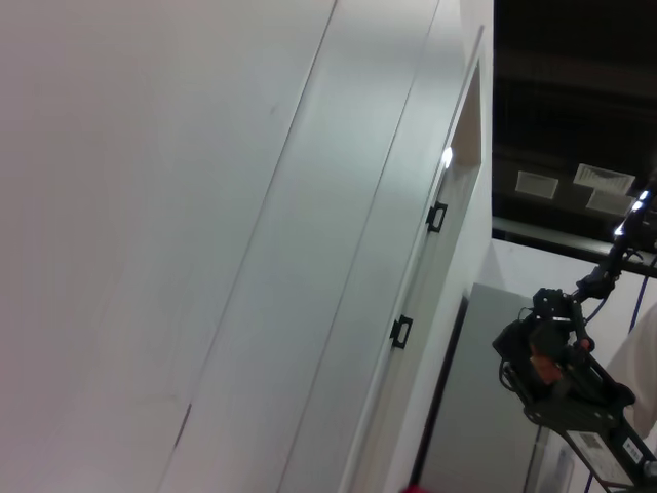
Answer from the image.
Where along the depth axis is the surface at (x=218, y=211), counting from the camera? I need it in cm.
Maybe 46.6 cm.
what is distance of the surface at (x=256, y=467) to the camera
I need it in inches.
The camera is 26.1 in from the surface at (x=256, y=467).
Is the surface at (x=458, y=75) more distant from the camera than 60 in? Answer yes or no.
No.
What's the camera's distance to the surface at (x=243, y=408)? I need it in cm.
I'd say 59.8 cm.
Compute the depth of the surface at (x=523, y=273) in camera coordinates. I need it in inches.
Maybe 97.3 in.
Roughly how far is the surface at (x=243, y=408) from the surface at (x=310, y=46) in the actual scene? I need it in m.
Estimated: 0.336 m.
